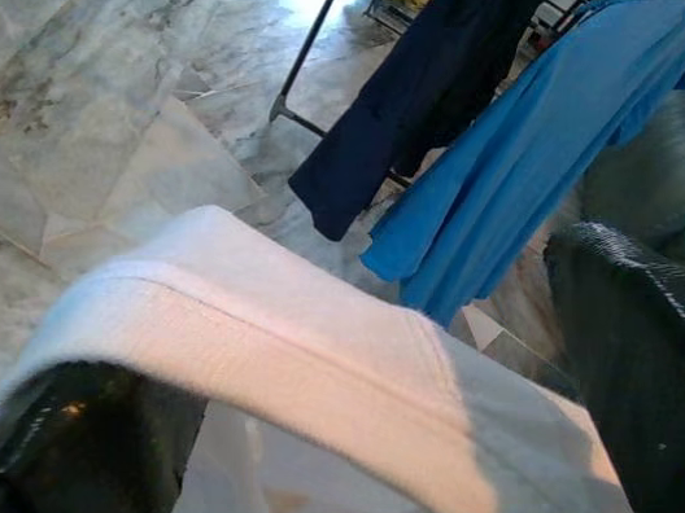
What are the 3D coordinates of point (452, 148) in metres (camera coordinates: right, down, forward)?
(0.126, -0.125, 0.594)

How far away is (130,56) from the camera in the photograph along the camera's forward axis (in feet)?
3.976

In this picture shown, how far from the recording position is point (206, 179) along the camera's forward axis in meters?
1.105

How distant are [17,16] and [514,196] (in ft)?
3.810

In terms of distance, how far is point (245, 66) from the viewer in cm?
134.9

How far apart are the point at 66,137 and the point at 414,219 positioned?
759 mm

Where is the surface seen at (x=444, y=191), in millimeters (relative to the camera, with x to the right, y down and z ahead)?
(121, -78, 615)

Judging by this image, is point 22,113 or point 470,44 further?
point 22,113

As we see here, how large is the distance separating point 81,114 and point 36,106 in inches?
3.13

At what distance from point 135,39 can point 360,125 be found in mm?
853

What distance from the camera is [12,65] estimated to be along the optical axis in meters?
1.071

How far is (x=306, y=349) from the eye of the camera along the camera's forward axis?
0.076 meters

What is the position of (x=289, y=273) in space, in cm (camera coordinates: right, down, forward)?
(-0.9, 0.3, 9.0)

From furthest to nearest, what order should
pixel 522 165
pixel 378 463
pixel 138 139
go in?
pixel 138 139, pixel 522 165, pixel 378 463

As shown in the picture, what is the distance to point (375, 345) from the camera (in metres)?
0.088

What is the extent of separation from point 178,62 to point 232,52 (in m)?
0.163

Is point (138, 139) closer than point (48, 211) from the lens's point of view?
No

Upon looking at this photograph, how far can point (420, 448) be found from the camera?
0.262ft

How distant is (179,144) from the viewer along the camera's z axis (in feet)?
3.692

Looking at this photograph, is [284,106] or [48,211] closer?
[48,211]

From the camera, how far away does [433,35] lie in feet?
1.914

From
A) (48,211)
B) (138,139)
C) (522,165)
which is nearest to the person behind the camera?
(522,165)

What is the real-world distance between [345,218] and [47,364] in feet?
2.349
